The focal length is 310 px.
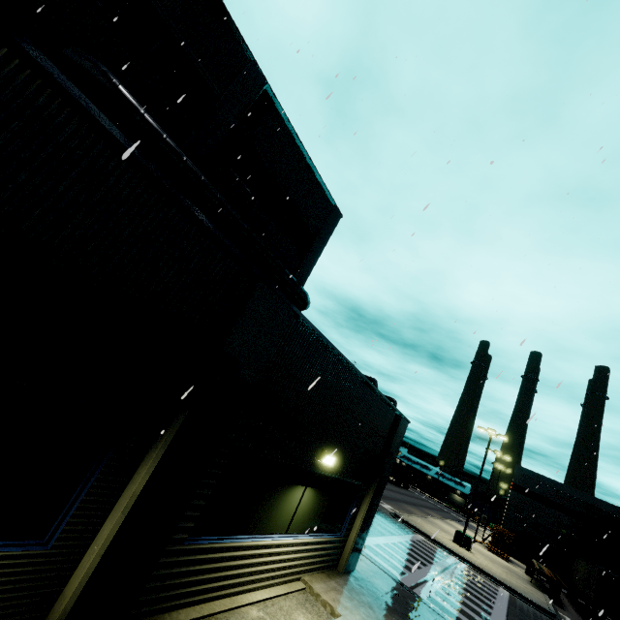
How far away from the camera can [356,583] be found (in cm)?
893

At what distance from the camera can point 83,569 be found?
11.9 feet

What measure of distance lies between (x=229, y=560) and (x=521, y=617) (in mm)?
18992

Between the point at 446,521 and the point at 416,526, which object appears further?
the point at 446,521

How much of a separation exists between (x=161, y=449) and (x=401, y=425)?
8632 millimetres

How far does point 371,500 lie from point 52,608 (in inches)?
328

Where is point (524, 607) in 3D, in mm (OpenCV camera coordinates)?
(12319, 17102, 17797)

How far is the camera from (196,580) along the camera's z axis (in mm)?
5125

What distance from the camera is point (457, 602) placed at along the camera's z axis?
42.1 feet

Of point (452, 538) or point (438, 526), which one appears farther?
point (438, 526)

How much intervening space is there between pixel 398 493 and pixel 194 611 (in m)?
51.9

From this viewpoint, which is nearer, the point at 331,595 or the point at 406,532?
the point at 331,595

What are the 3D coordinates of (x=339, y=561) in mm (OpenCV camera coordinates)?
(883, 7514, 9266)

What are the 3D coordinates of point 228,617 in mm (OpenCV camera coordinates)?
(-1429, 5368, 5410)

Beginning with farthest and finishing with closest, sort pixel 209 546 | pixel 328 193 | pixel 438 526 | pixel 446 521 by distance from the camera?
pixel 446 521
pixel 438 526
pixel 328 193
pixel 209 546

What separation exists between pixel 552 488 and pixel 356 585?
46535mm

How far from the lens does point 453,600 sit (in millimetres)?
12820

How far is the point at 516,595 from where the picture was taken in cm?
1964

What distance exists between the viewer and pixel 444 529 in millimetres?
31516

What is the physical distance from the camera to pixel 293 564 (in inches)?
288

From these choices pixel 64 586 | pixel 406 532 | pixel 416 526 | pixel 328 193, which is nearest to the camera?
pixel 64 586

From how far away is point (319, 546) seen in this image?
8.15m

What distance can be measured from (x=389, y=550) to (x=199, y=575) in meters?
13.6
